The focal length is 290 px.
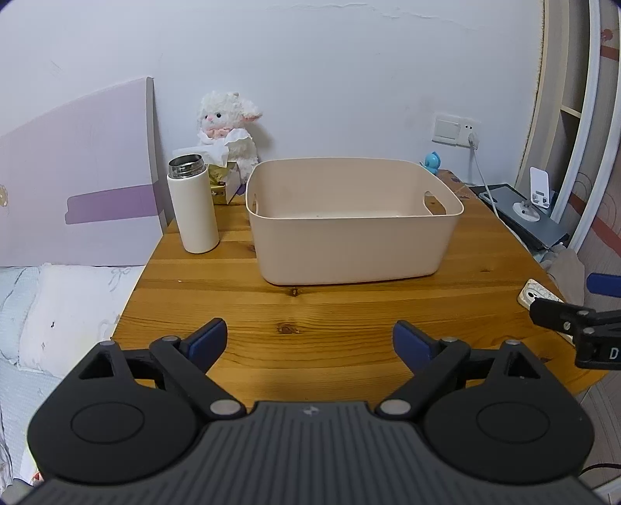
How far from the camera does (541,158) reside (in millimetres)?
745

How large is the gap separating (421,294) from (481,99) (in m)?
0.681

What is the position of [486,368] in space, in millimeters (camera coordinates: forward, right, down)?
(83, 62, 41)

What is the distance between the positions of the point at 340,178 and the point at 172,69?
0.538 meters

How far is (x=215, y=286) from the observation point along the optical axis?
392 mm

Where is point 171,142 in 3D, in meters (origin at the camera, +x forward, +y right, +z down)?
(0.697, -0.389, -0.308)

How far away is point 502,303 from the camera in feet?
1.210

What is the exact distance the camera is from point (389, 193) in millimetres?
518

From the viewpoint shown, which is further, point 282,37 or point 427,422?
point 282,37

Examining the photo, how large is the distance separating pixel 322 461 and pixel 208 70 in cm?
78.4

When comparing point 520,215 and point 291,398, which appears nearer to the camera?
point 291,398

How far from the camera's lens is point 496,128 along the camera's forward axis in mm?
716

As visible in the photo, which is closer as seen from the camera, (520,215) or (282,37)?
(282,37)

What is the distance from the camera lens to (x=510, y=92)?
0.638 meters

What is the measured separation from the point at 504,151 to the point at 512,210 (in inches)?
9.28

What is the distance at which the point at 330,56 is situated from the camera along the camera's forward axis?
1.961 ft

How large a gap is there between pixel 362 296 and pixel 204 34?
0.700 m

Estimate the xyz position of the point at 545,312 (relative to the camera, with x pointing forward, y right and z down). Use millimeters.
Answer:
(147, 160, 40)

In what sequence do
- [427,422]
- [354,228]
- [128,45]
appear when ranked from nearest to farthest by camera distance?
1. [427,422]
2. [354,228]
3. [128,45]

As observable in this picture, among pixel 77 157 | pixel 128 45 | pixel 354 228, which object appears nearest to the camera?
pixel 354 228

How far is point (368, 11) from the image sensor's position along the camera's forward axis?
52.0 cm

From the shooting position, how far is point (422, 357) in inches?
4.14

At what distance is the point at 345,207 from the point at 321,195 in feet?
0.172
